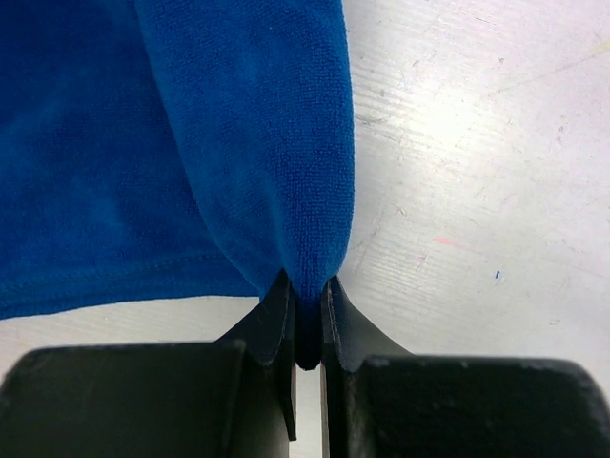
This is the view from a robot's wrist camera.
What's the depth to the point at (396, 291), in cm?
I'd say 19.8 centimetres.
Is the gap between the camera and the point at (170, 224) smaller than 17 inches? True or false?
true
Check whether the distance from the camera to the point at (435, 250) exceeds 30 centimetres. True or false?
false
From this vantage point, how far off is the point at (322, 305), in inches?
Depth: 4.2 inches.
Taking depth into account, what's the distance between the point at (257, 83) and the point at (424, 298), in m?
It's about 0.134 metres.
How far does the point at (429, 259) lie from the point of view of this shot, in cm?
Its depth is about 19.5 centimetres.
